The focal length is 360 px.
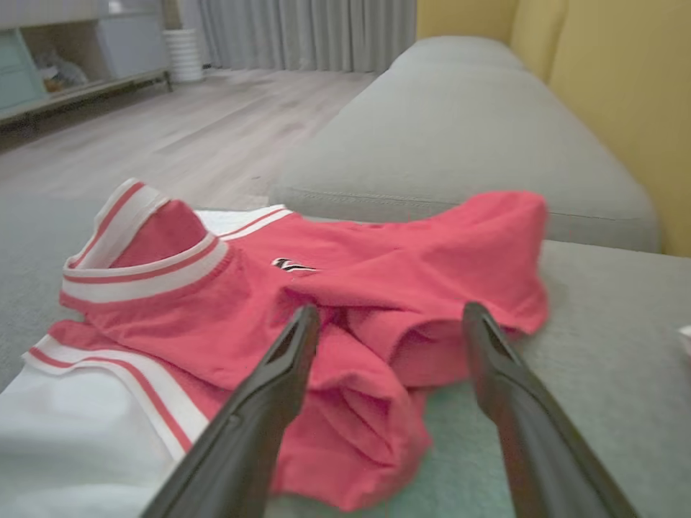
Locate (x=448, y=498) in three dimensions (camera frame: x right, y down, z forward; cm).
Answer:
(4.1, 9.6, 13.1)

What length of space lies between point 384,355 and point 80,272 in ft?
0.574

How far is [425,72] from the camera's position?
109.2 cm

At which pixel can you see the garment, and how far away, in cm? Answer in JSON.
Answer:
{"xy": [370, 288], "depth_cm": 16.8}

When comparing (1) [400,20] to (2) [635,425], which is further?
(1) [400,20]

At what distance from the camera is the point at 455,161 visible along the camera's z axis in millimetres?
505

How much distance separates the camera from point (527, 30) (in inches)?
63.16

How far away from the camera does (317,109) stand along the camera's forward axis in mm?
2249

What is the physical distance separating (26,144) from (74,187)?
81.0cm

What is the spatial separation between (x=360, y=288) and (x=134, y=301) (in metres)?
0.128

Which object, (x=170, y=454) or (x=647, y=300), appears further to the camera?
(x=647, y=300)

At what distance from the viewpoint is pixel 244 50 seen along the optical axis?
11.637 feet

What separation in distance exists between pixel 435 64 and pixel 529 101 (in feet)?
1.673

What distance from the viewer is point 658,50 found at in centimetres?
53.6

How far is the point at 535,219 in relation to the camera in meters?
0.217

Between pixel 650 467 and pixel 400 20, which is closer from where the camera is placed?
pixel 650 467

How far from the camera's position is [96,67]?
2.321 m

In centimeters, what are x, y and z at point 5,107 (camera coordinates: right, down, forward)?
(-157.3, -70.1, 179.9)
